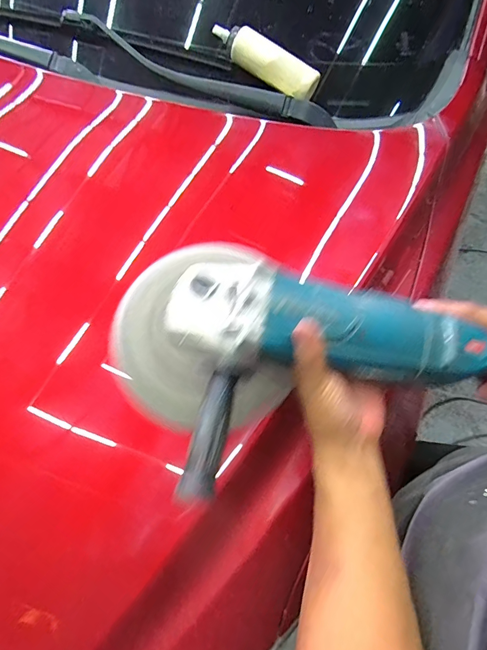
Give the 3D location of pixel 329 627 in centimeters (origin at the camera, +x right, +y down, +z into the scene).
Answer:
(6.5, 22.8, 27.5)

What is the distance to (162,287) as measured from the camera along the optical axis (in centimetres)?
44.9

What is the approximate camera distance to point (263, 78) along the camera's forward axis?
0.638 meters

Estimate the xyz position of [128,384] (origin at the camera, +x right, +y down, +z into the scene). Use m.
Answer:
(-0.136, 0.070, 0.431)

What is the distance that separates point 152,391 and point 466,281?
64.43 inches

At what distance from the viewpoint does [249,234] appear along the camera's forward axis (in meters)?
0.944

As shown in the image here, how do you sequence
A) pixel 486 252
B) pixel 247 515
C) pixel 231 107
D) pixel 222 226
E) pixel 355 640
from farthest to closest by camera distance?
pixel 486 252, pixel 222 226, pixel 231 107, pixel 247 515, pixel 355 640

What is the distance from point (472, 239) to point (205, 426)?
1868 millimetres

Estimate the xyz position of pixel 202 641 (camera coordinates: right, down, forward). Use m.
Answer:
(-0.046, 0.357, 0.413)

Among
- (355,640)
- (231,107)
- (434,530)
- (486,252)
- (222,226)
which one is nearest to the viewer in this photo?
(355,640)

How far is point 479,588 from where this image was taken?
0.849ft

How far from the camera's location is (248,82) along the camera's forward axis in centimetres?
65.3

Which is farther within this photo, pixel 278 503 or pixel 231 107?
pixel 231 107

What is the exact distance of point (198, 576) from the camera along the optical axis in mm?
429

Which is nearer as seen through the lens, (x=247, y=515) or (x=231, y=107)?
(x=247, y=515)

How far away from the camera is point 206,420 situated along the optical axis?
0.330m

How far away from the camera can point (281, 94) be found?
2.029ft

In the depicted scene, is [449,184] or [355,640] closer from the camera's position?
[355,640]

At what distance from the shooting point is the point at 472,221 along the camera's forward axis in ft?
5.785

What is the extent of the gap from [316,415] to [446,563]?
6.09 inches

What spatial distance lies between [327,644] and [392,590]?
2.51 inches

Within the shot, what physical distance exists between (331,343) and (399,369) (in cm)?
6.5

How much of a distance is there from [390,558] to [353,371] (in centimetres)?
15.3
